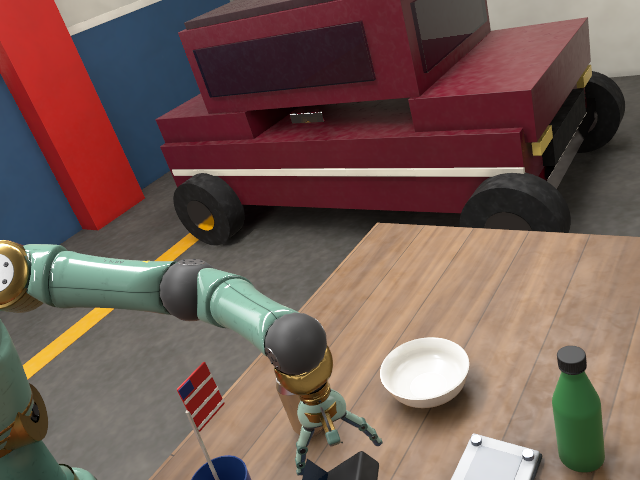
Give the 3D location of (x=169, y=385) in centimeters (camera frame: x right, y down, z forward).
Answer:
(-67.2, 64.9, 271.8)

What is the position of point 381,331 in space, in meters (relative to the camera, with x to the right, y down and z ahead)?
(0.123, 0.183, 1.215)

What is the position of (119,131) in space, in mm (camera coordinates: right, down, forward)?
(-1622, -878, 4927)

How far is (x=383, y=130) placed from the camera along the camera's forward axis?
9.711 feet

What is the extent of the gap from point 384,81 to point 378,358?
1.90m

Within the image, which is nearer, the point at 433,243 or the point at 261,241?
the point at 433,243

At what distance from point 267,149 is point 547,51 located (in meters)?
1.48

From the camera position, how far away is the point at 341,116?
10.921 feet

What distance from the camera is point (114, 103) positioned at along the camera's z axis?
487.3cm

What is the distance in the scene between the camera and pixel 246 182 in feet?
11.69

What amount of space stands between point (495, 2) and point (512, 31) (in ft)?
4.92

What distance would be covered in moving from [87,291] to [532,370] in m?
0.71

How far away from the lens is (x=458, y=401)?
1.00m

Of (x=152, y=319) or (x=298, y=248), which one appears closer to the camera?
(x=152, y=319)

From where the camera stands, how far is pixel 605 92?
3.29 meters

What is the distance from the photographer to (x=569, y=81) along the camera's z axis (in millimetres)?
2887

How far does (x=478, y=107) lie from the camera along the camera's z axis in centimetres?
259.2

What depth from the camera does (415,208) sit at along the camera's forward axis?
9.853ft

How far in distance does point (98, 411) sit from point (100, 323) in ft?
2.53

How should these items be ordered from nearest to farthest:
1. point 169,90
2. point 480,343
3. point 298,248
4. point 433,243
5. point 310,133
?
point 480,343, point 433,243, point 310,133, point 298,248, point 169,90

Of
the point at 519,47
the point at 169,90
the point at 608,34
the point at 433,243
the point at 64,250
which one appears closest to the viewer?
the point at 64,250

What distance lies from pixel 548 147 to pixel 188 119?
202.7 centimetres

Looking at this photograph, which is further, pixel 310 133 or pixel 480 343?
pixel 310 133
